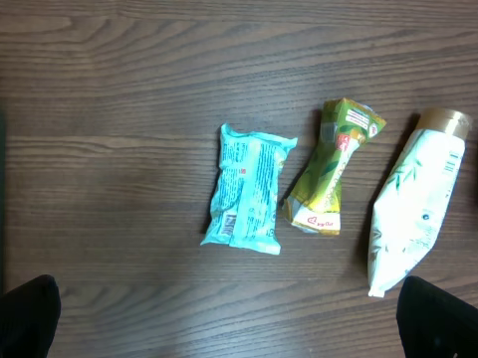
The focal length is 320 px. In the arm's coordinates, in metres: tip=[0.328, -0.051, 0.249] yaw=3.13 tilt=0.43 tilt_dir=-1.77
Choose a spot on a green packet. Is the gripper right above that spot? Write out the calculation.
Green packet: at (352, 123)
Going straight down, the gripper lands at: (201, 203)
Offset right in the image ≈ 0.136 m
Offset up in the image ≈ 0.080 m
Image right, in the arm's axes = (cos(yaw), sin(yaw)) = (cos(3.13), sin(3.13)) = (-1.000, 0.012)
Image up, in the arm's axes = (-sin(yaw), cos(yaw)) = (-0.012, -1.000)
Move = offset right × image right + offset up × image up = 0.136 × (-1.000, 0.012) + 0.080 × (-0.012, -1.000) = (-0.137, -0.078) m
New position = tip + move = (0.328, -0.051) + (-0.137, -0.078) = (0.191, -0.129) m
Distance to move = √((-0.137)² + (-0.078)²) = 0.158 m
Lined up (within 0.02 m)? 0.158 ≥ 0.02, so no
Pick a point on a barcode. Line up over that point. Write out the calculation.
Barcode: at (229, 220)
Going straight down, the gripper lands at: (201, 203)
Offset right in the image ≈ 0.028 m
Offset up in the image ≈ -0.016 m
Image right, in the arm's axes = (cos(yaw), sin(yaw)) = (cos(3.13), sin(3.13)) = (-1.000, 0.012)
Image up, in the arm's axes = (-sin(yaw), cos(yaw)) = (-0.012, -1.000)
Move = offset right × image right + offset up × image up = 0.028 × (-1.000, 0.012) + (-0.016) × (-0.012, -1.000) = (-0.028, 0.016) m
New position = tip + move = (0.328, -0.051) + (-0.028, 0.016) = (0.300, -0.035) m
Distance to move = √((-0.028)² + 0.016²) = 0.032 m
Lined up before moving (within 0.02 m)? 0.032 ≥ 0.02, so no
